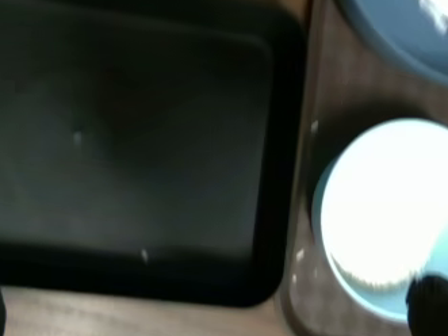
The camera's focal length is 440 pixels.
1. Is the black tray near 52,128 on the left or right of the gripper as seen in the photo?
left
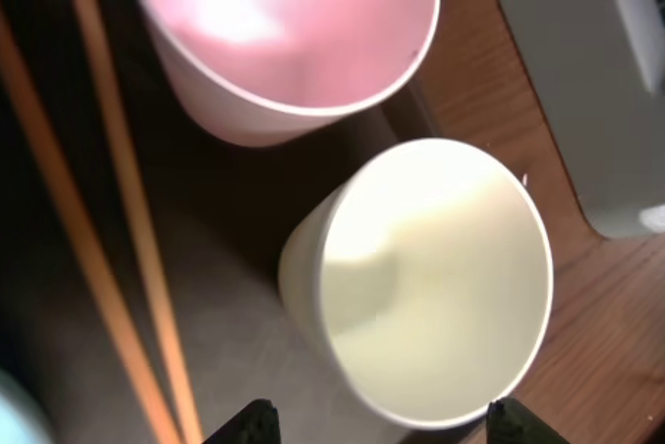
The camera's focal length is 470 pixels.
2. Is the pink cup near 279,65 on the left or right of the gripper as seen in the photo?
left
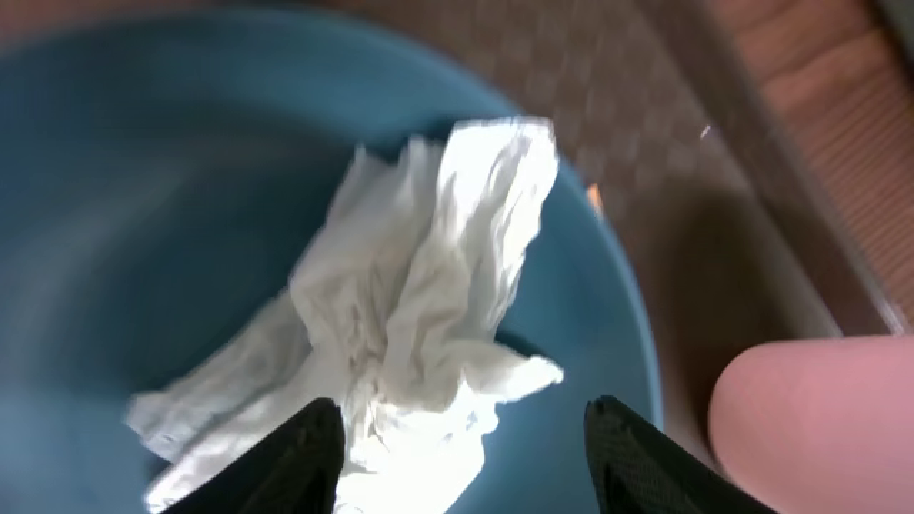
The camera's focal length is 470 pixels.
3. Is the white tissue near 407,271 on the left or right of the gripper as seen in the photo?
left
